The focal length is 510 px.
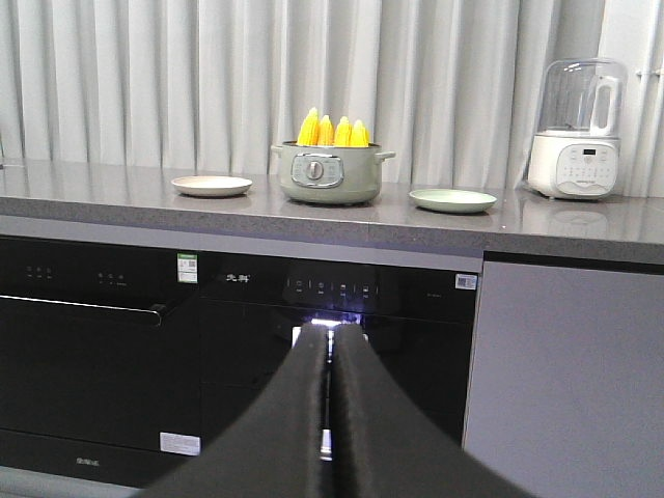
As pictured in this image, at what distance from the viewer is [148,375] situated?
3.935 ft

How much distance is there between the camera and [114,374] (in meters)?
1.21

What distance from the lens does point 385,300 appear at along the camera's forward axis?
1.07 meters

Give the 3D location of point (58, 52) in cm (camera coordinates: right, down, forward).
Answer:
(-89.9, -60.3, 171.9)

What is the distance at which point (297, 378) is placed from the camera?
91 millimetres

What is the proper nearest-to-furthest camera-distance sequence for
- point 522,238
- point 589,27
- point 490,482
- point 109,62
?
point 490,482 → point 522,238 → point 589,27 → point 109,62

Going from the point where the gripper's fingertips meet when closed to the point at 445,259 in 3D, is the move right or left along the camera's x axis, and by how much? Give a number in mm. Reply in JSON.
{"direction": "right", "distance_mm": 227}

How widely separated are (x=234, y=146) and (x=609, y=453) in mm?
1324

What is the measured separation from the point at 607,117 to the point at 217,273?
1056mm

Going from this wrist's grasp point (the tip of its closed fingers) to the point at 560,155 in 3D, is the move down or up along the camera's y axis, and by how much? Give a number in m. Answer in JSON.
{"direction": "up", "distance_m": 0.234}

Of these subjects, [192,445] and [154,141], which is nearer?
[192,445]

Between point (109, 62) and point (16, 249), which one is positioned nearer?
point (16, 249)

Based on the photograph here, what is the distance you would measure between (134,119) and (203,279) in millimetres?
862

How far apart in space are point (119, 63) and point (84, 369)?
3.312 ft

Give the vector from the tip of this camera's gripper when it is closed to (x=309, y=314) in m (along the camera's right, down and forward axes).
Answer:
(-0.046, 0.142, 0.984)

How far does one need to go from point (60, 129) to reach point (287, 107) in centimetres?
81.1

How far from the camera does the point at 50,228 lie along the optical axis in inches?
45.26

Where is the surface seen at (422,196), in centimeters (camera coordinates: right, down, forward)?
(22.0, -9.1, 124.2)

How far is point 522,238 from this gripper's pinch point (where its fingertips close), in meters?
0.93

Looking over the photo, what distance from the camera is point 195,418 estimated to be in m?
1.21

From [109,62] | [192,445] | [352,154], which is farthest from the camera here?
[109,62]

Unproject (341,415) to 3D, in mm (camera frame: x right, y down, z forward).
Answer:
(2, 33, 93)

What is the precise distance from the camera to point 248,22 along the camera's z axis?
1.57 meters

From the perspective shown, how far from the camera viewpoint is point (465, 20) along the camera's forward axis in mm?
1477

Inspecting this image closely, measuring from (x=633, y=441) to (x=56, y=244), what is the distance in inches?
50.52

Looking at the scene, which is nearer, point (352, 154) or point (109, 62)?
point (352, 154)

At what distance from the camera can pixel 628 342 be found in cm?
100.2
